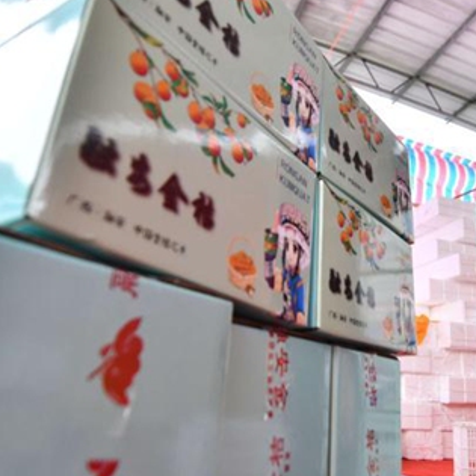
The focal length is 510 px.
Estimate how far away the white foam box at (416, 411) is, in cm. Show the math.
Edge pixels: (401, 410), (435, 410)
Real size ≈ 23.6 cm
Size in pixels = 435 - 401 = 34 px
Depth = focal length * real size / size in pixels = 510 * 23.6 / 34 = 354.0 cm
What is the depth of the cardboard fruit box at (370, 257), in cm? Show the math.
Edge pixels: (321, 181), (411, 353)
Real size ≈ 31.7 cm
Size in pixels = sqrt((411 - 321)^2 + (353 - 181)^2) = 194 px
Depth = focal length * real size / size in pixels = 510 * 31.7 / 194 = 83.3 cm
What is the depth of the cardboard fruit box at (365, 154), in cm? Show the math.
Edge pixels: (326, 67), (411, 240)
Real size ≈ 35.4 cm
Size in pixels = sqrt((411 - 326)^2 + (240 - 67)^2) = 193 px
Depth = focal length * real size / size in pixels = 510 * 35.4 / 193 = 93.5 cm
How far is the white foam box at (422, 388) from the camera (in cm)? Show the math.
Edge pixels: (401, 387), (437, 387)
Real size ≈ 24.9 cm
Size in pixels = 437 - 401 = 36 px
Depth = focal length * real size / size in pixels = 510 * 24.9 / 36 = 352.8 cm
